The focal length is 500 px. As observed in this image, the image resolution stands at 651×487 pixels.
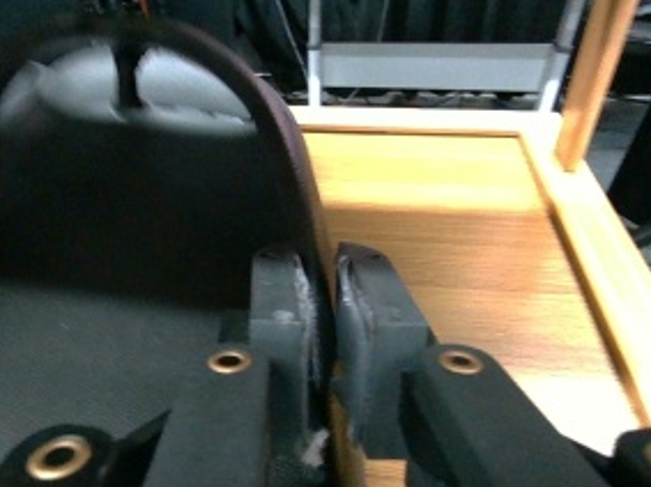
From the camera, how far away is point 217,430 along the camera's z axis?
0.183 ft

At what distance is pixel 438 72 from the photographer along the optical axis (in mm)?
1690

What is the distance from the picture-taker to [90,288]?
5.73 inches

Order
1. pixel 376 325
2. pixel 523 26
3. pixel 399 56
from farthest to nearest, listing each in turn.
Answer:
pixel 523 26, pixel 399 56, pixel 376 325

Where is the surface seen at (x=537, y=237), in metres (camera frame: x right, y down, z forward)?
(0.074, -0.002, 0.185)

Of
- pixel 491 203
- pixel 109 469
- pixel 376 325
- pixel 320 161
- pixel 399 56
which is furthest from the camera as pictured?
pixel 399 56

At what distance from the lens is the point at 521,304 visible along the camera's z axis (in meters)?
0.16

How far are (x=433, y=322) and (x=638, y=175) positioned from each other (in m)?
1.42

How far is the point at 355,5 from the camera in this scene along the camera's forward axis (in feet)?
5.99

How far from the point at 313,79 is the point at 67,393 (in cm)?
164.7

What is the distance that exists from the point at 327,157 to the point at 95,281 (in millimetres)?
120

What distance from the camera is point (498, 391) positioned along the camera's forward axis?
6.5 cm

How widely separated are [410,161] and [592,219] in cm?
7.4

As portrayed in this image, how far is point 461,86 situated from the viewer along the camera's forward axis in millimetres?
1720

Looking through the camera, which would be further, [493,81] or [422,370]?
[493,81]

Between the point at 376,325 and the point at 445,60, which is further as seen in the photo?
the point at 445,60

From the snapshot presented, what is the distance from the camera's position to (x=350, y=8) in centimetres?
183.4

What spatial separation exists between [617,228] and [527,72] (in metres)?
1.67

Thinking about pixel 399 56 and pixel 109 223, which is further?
pixel 399 56

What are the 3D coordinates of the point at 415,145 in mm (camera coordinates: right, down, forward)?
(41, -45, 236)

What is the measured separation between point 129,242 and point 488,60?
1698 millimetres

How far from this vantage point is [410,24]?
1.88 meters

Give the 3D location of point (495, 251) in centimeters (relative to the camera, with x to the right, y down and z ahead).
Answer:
(5.8, 0.3, 17.9)
